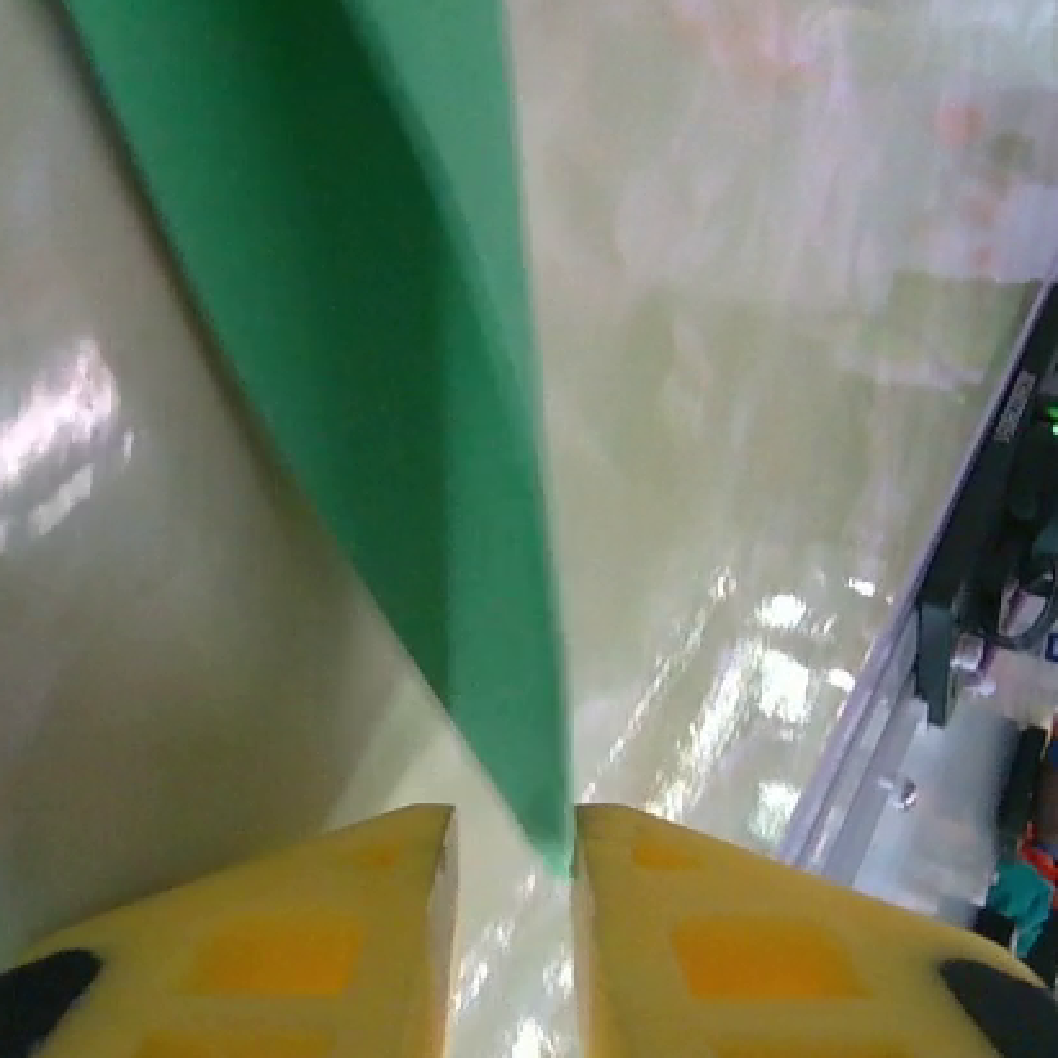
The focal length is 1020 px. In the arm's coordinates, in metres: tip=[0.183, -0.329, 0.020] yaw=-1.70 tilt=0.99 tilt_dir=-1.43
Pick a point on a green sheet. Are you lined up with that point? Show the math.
Green sheet: at (287, 21)
Spot straight below the gripper: (513, 789)
Error right in the image ≈ -0.020 m
Error up in the image ≈ 0.064 m
Image right, in the arm's axes = (cos(yaw), sin(yaw)) = (cos(-1.70), sin(-1.70)) = (-0.129, -0.992)
Image up, in the arm's axes = (-sin(yaw), cos(yaw)) = (0.992, -0.129)
Move = error right · image right + error up · image up = -0.020 · (-0.129, -0.992) + 0.064 · (0.992, -0.129) = (0.066, 0.012) m
Target = tip + move = (0.183, -0.329) + (0.066, 0.012) = (0.249, -0.317) m
Length of the move = √(0.066² + 0.012²) = 0.067 m
Lined up (within 0.02 m)? 0.067 ≥ 0.02, so no
